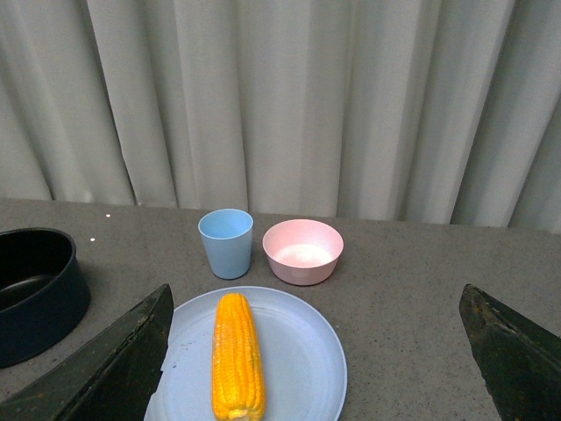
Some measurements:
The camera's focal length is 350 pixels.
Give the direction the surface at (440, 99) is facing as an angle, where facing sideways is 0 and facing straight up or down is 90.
0 deg.

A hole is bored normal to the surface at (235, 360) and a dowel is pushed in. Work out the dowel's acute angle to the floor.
84 deg.

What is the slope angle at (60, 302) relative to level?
84 deg.

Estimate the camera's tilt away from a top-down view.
59 deg.

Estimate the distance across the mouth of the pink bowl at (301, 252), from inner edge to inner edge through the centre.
11.0 cm.

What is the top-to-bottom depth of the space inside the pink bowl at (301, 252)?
4.4 cm.

